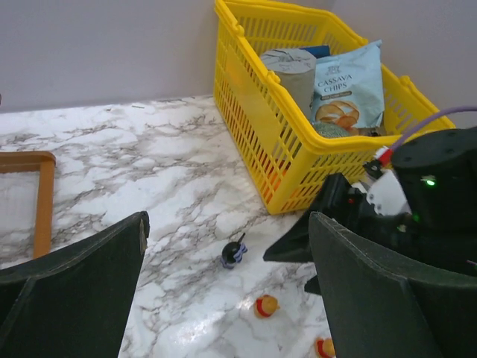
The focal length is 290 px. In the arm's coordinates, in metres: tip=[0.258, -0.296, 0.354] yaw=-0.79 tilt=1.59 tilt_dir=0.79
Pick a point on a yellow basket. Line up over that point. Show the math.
Yellow basket: pixel (288, 159)
Where the gripper would land: (170, 355)
Offset right in the picture ~ 0.134 m
Offset up in the picture ~ 0.253 m
Picture right, in the arm's axes = (cos(yaw), sin(yaw)) = (cos(-0.79), sin(-0.79)) = (0.704, -0.710)
Picture up, in the arm's axes = (-sin(yaw), cos(yaw)) = (0.710, 0.704)
Move = offset right * picture right + offset up * picture up = 0.134 * (0.704, -0.710) + 0.253 * (0.710, 0.704) = (0.274, 0.083) m
New position = tip + move = (0.258, -0.296) + (0.274, 0.083) = (0.532, -0.213) m
Length of the move = sqrt(0.274**2 + 0.083**2) = 0.286 m
Lined up already (within 0.02 m)? 0.286 >= 0.02, so no
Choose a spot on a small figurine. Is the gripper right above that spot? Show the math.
Small figurine: pixel (232, 253)
Where the gripper would land: (170, 355)
Offset right in the picture ~ 0.071 m
Offset up in the picture ~ 0.134 m
Picture right, in the arm's axes = (cos(yaw), sin(yaw)) = (cos(-0.79), sin(-0.79)) = (0.704, -0.710)
Picture up, in the arm's axes = (-sin(yaw), cos(yaw)) = (0.710, 0.704)
Move = offset right * picture right + offset up * picture up = 0.071 * (0.704, -0.710) + 0.134 * (0.710, 0.704) = (0.145, 0.044) m
New position = tip + move = (0.258, -0.296) + (0.145, 0.044) = (0.403, -0.252) m
Length of the move = sqrt(0.145**2 + 0.044**2) = 0.152 m
Lined up (within 0.02 m)? 0.152 >= 0.02, so no
